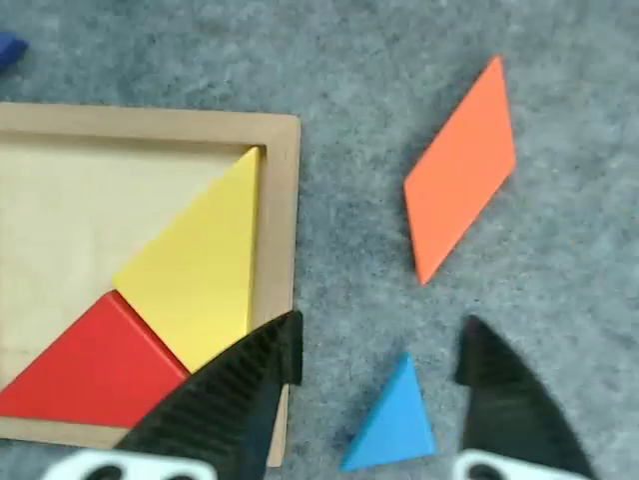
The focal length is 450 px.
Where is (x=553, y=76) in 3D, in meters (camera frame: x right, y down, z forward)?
(0.072, -0.053, 0.146)

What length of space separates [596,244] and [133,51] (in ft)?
0.559

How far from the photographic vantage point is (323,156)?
0.509 feet

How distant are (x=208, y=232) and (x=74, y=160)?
56mm

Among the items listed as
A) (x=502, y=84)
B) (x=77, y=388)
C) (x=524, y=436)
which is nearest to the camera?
(x=524, y=436)

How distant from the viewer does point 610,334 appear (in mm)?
152

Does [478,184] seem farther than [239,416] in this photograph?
Yes

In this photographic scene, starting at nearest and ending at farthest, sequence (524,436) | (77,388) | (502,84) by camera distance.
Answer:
(524,436)
(502,84)
(77,388)

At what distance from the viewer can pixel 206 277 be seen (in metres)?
0.153

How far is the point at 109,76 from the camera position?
6.24 inches

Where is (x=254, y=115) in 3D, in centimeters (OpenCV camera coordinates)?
(-2.5, -4.1, 14.8)

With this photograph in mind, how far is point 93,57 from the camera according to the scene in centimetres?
15.8

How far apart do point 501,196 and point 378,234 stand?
42mm

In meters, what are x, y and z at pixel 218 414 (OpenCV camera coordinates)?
(-0.022, 0.033, 0.087)

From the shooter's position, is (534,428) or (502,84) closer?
(534,428)

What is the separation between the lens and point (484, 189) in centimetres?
14.3

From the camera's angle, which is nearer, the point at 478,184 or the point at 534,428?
the point at 534,428

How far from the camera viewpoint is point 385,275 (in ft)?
0.514

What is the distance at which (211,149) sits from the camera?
0.152 m

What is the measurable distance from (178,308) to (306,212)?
0.055 meters

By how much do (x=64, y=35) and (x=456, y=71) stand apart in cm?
13.6

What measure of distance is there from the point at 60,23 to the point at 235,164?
8.2 centimetres

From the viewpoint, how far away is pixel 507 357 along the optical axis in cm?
10.3
